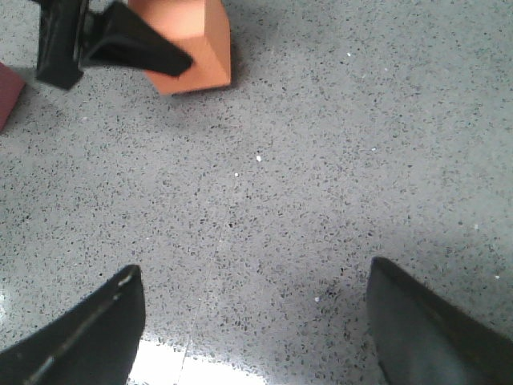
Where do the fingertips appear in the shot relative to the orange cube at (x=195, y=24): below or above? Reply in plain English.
In the shot, the fingertips are below the orange cube at (x=195, y=24).

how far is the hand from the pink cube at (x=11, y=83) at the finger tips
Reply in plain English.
roughly 0.359 m

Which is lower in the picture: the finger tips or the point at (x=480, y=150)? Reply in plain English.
The finger tips are lower in the picture.

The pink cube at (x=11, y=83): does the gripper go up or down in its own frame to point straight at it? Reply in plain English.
Move the gripper up.

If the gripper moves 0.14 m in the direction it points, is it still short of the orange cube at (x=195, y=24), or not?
Yes.

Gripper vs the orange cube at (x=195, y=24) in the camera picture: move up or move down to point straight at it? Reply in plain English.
Up, as the camera sees it.

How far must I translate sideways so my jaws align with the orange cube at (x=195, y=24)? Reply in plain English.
Around 0.045 m to the left.

